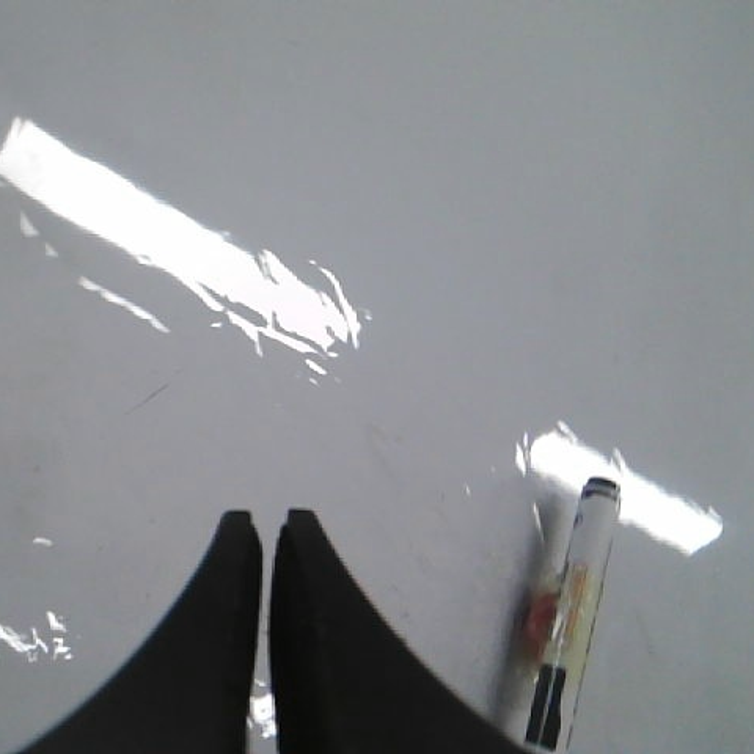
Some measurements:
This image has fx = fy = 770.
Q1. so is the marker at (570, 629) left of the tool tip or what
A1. Nope

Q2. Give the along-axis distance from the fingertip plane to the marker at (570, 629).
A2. About 15.3 cm

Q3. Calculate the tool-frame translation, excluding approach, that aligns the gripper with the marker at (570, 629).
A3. Right by 12.1 cm / down by 14.3 cm

